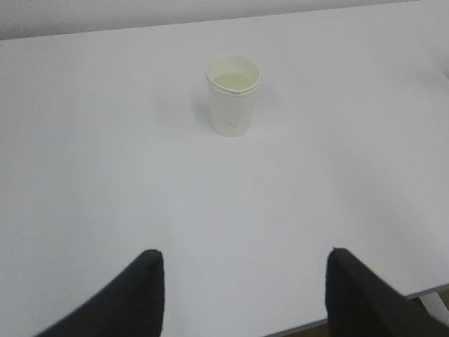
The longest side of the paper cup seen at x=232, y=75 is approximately 10.5cm.
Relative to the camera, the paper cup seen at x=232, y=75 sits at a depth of 51.9cm.
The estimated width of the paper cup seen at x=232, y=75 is 5.7cm.
